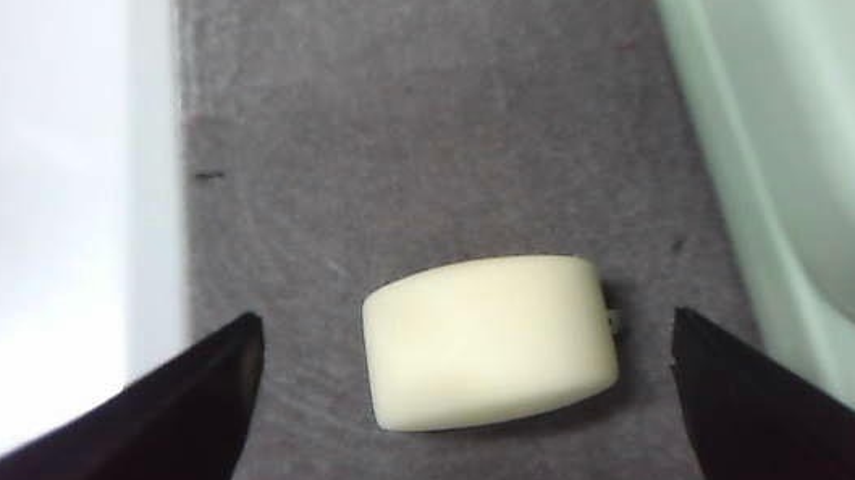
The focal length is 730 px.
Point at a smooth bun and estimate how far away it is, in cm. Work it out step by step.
Position in the image: (490, 341)
Edges: (481, 258), (503, 422)
Size in pixels = √((503 - 481)² + (422 - 258)²) = 165 px
Physical size ≈ 3.7 cm
Distance = focal length · physical size / size in pixels = 730 · 3.7 / 165 = 16.4 cm
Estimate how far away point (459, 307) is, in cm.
16.7
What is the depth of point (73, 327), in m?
0.205
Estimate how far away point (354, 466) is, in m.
0.192
